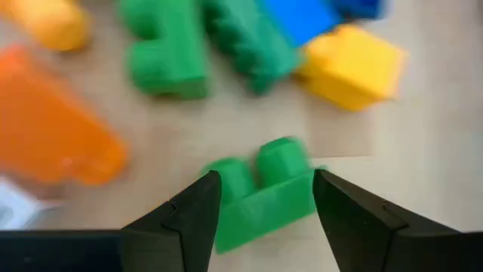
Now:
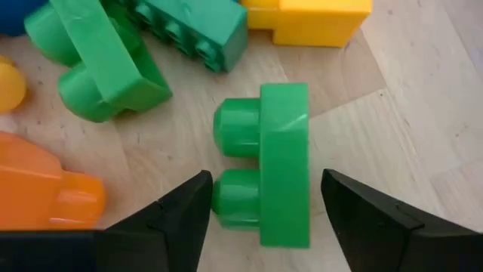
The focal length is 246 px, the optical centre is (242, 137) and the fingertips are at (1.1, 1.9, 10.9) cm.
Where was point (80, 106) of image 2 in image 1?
[138, 74]
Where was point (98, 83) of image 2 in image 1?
[169, 65]
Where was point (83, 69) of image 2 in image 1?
[155, 46]
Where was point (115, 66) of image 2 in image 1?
[189, 58]
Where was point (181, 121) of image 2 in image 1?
[209, 118]
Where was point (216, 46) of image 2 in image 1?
[269, 76]
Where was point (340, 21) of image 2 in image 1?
[360, 95]
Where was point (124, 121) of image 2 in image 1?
[164, 100]
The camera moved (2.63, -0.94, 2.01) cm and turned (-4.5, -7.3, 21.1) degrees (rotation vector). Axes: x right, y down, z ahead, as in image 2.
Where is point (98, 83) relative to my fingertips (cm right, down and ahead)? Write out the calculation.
In image 1: (169, 65)
Lens distortion: small
With the camera's turn undone = (169, 65) rotated by (4.5, 7.3, -21.1) degrees = (176, 72)
Shift in x = 176 - 98 = 78 px
Pixels from centre = 176 - 242 = -66 px
Depth = (focal length * move right - pixels from centre * move ahead) / shift = (246 * 2.63 - (-66) * 2.01) / 78 = (646.98 - (-132.66)) / 78 = 779.64 / 78 = 10.0 cm
Right of the camera = (x - centre x) * depth / focal length = (98 - 242) * 10.0 / 246 = -5.9 cm
Down from the camera = (y - centre y) * depth / focal length = (83 - 137) * 10.0 / 246 = -2.2 cm
Offset = (right, down, depth) - fingertips = (-5.9, -2.2, 10.0) - (1.1, 1.9, 10.9) = (-7.0, -4.1, -0.9) cm
Would the fingertips close on that exact spot? no
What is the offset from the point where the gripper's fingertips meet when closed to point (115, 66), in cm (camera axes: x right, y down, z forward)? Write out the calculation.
In image 1: (189, 58)
Lens distortion: small
With the camera's turn undone = (189, 58) rotated by (4.5, 7.3, -21.1) degrees = (191, 58)
Shift in x = 191 - 115 = 76 px
Pixels from centre = 191 - 242 = -51 px
Depth = (focal length * move right - pixels from centre * move ahead) / shift = (246 * 2.63 - (-51) * 2.01) / 76 = (646.98 - (-102.51)) / 76 = 749.49 / 76 = 9.9 cm
Right of the camera = (x - centre x) * depth / focal length = (115 - 242) * 9.9 / 246 = -5.1 cm
Down from the camera = (y - centre y) * depth / focal length = (66 - 137) * 9.9 / 246 = -2.9 cm
Offset = (right, down, depth) - fingertips = (-5.1, -2.9, 9.9) - (1.1, 1.9, 10.9) = (-6.2, -4.8, -1.0) cm
Would the fingertips close on that exact spot? no
